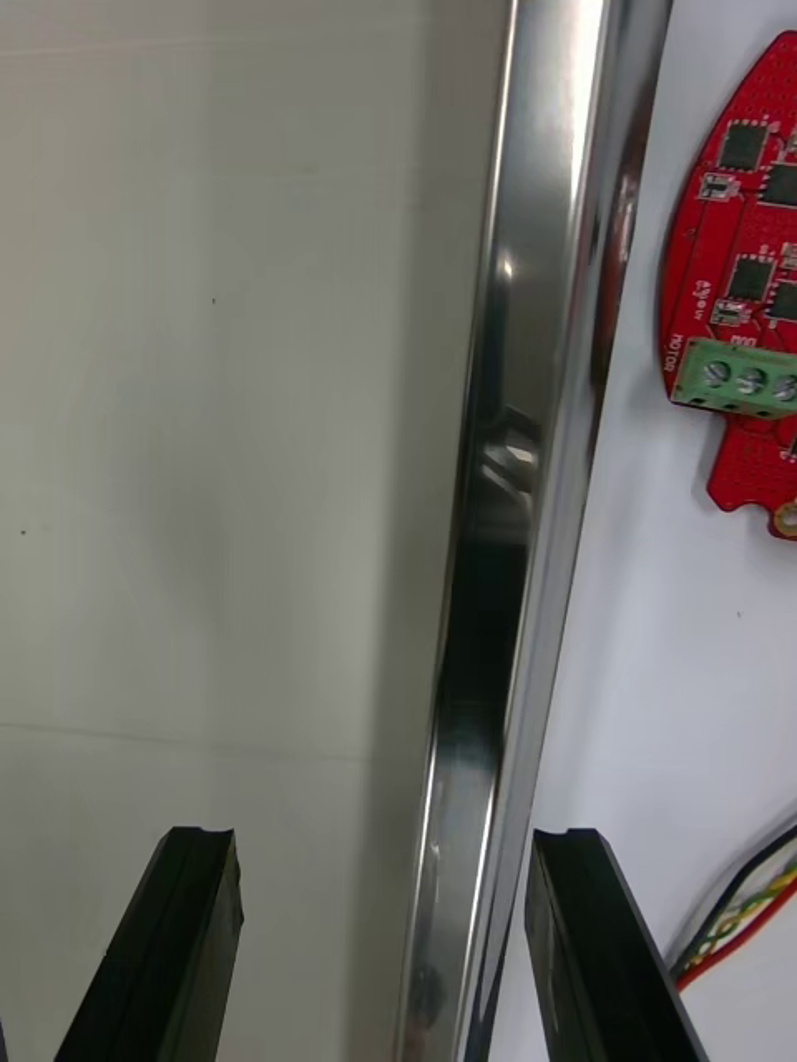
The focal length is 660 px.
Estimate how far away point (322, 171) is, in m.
0.10
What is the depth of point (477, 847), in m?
0.10
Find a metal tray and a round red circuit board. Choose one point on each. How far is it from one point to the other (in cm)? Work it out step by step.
Metal tray: at (498, 498), depth ≈ 8.6 cm
Round red circuit board: at (754, 249), depth ≈ 9.9 cm
Offset across the image ≈ 5.7 cm
Depth offset = 9.9 − 8.6 = 1.3 cm
Total distance = √(offset across the image² + depth offset²) = √(5.7² + 1.3²) = 5.8 cm
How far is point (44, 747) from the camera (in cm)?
14.6
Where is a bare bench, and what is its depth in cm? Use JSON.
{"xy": [215, 414], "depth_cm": 11.9}
